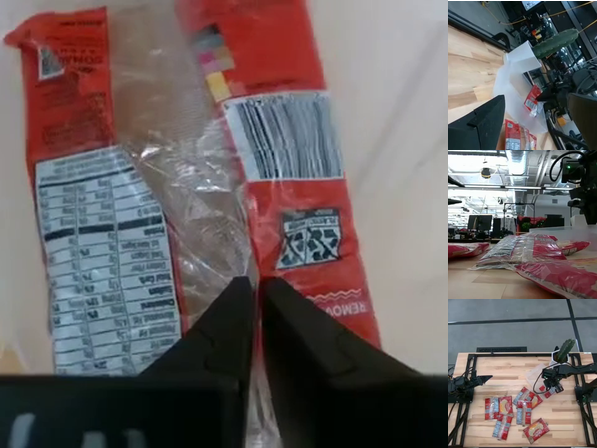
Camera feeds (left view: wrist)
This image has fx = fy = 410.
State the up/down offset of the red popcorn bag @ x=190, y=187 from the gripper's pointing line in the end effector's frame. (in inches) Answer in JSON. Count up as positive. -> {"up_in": 1.1}
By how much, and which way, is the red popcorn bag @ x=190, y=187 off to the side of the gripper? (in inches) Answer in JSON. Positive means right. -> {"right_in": -0.7}
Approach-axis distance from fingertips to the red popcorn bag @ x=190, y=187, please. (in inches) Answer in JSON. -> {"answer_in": 0.4}
